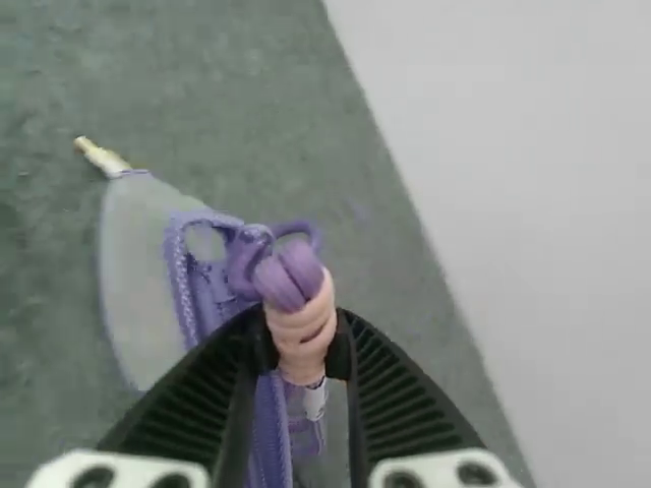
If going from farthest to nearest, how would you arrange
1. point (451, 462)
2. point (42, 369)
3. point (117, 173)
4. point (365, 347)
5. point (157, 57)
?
1. point (157, 57)
2. point (117, 173)
3. point (42, 369)
4. point (365, 347)
5. point (451, 462)

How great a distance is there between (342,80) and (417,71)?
0.087 m

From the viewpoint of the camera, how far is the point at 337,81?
47.7cm

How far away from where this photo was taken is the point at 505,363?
19.68 inches

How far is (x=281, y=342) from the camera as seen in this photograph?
117 millimetres

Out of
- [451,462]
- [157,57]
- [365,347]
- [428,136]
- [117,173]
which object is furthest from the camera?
[428,136]

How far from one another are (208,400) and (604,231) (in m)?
0.378

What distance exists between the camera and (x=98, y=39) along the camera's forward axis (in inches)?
13.14

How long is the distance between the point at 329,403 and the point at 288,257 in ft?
1.011

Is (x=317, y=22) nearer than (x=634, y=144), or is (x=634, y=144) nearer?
(x=634, y=144)

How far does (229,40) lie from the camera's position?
0.407m

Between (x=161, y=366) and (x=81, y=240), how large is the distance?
98 mm

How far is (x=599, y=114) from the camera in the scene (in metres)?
0.345

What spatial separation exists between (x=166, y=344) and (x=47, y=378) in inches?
2.77

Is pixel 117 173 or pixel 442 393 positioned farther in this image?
pixel 117 173

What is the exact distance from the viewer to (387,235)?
0.473m

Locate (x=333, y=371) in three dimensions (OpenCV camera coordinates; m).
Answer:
(-0.001, 0.034, 0.124)

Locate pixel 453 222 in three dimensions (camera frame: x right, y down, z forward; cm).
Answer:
(12.1, -2.3, 47.2)

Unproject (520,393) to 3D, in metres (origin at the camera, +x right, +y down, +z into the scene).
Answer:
(0.201, 0.163, 0.503)

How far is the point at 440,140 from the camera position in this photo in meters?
0.443

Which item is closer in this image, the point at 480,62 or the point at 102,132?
the point at 102,132

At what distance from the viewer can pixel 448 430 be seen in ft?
0.283

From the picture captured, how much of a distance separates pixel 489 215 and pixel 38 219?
0.367 meters
